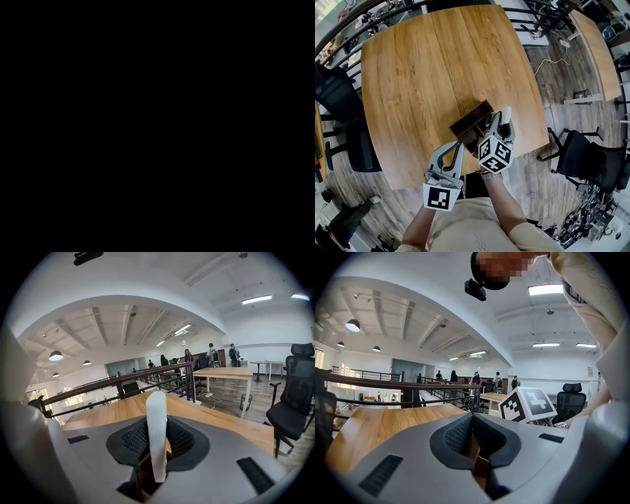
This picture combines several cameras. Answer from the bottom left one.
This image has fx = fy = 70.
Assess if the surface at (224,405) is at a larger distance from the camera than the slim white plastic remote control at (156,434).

yes

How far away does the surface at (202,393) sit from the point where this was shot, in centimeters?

233.0 cm

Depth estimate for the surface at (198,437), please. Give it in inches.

2.6 in

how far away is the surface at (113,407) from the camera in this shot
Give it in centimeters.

64.7 cm

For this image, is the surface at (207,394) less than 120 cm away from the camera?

no

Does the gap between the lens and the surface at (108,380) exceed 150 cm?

no

